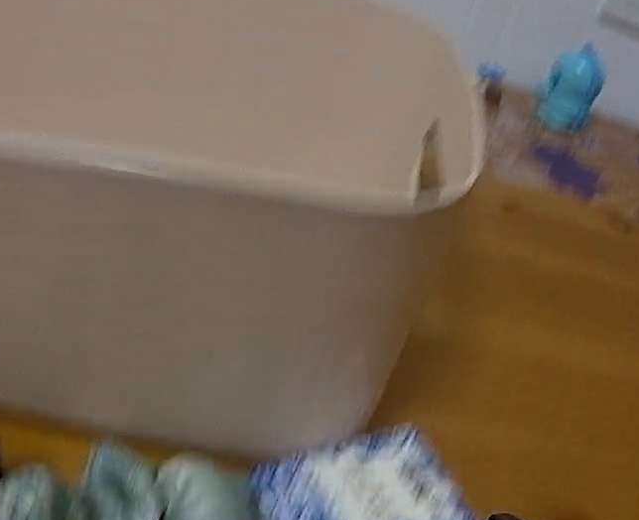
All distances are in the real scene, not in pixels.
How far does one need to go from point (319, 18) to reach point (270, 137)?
68 millimetres

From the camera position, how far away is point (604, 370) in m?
0.34

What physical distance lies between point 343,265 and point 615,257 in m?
0.30

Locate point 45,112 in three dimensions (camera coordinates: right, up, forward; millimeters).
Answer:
(-146, 83, 379)

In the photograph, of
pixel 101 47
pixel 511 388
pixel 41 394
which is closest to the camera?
pixel 41 394

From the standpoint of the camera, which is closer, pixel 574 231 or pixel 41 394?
pixel 41 394

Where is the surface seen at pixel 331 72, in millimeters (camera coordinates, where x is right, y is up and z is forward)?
(7, 91, 354)

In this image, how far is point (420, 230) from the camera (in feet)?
0.61

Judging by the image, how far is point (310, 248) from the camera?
0.18 meters

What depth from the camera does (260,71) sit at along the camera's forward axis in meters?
0.36

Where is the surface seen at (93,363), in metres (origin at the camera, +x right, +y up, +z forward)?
(-0.068, -0.031, 0.214)

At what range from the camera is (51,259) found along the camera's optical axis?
188 mm

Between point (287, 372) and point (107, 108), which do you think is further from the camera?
point (107, 108)

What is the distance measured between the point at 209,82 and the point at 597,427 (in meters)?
0.25

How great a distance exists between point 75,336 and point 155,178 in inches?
2.53

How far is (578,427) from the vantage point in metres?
0.30

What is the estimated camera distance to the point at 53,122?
381 mm

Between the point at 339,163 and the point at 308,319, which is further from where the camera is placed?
the point at 339,163

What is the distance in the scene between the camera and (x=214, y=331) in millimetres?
202

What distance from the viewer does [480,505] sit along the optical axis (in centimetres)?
25.8

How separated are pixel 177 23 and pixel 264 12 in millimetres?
44

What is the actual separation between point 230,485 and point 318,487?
28 mm

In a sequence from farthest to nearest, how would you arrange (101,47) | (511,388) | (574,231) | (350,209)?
(574,231) > (101,47) > (511,388) > (350,209)
